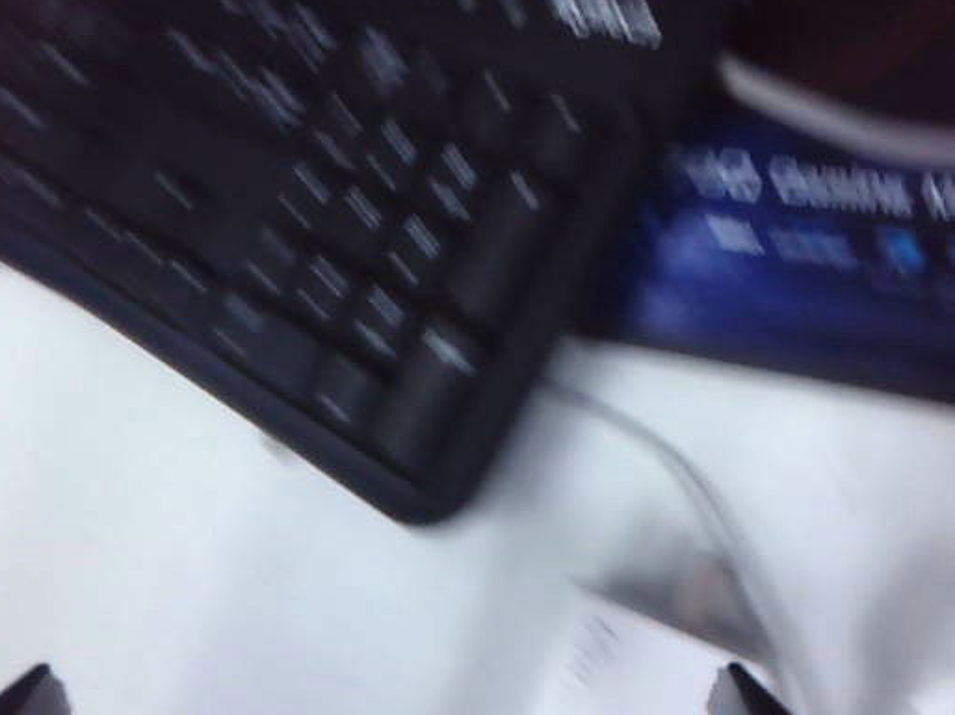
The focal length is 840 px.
Q: How far forward, along the gripper's axis, is the white block at (614, 691) from the tips of the jaws, in millimeters?
A: 50 millimetres.
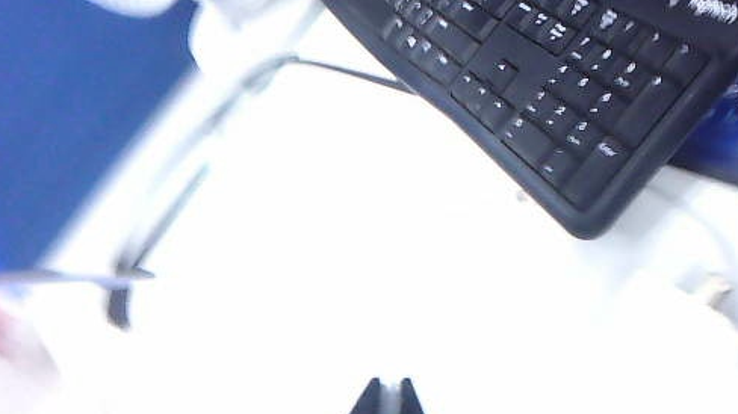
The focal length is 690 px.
Q: How far forward, along the gripper's axis, is the black keyboard at (537, 46) from the tips of the jaws, in millimeters?
A: 306 millimetres.
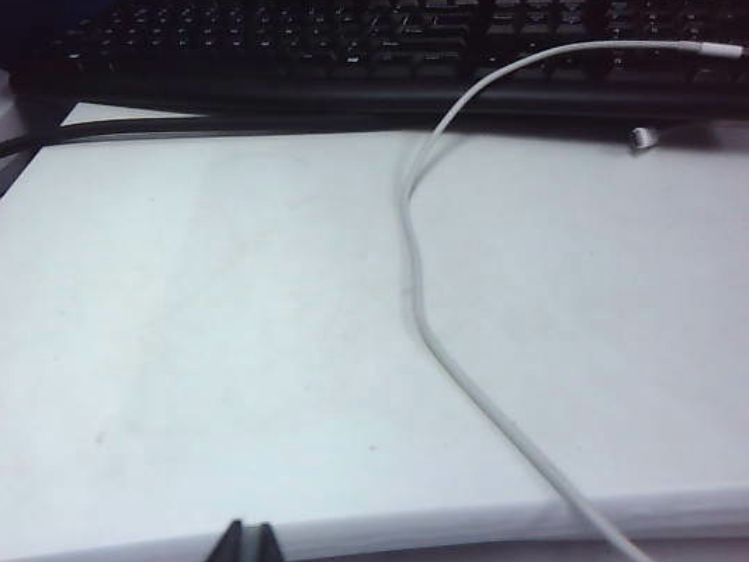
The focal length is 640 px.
Q: How far forward, along the gripper's axis, is the keyboard at (385, 35) from the tips of the jaws, in millimeters?
A: 334 millimetres.
